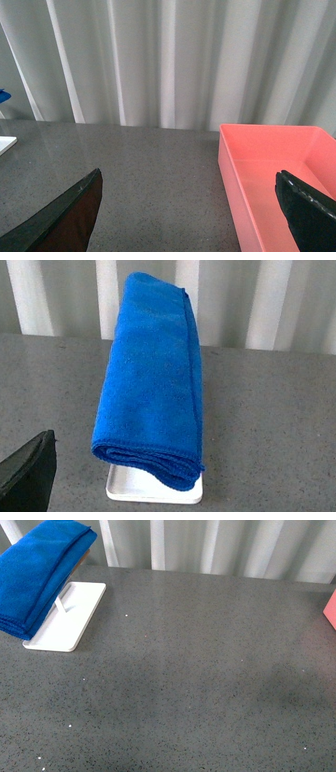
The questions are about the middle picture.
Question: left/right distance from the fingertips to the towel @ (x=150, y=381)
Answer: 27 millimetres to the left.

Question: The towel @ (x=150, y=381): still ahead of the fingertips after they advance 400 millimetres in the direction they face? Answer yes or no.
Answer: No

